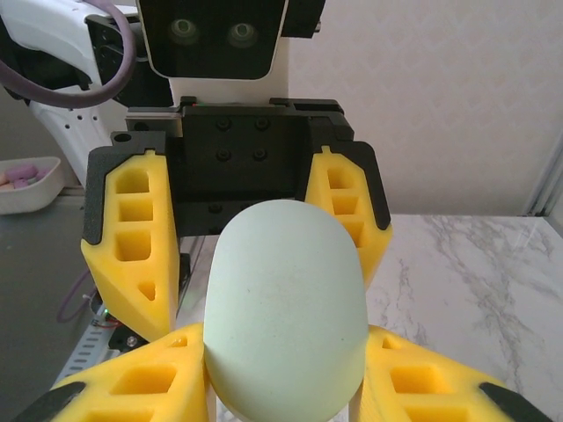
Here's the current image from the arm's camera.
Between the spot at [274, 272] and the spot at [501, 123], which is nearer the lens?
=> the spot at [274, 272]
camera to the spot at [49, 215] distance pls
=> around 75.7 centimeters
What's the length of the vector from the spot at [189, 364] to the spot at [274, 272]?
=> around 2.9 centimeters
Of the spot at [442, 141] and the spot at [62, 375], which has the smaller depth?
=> the spot at [62, 375]
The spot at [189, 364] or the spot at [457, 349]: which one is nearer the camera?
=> the spot at [189, 364]
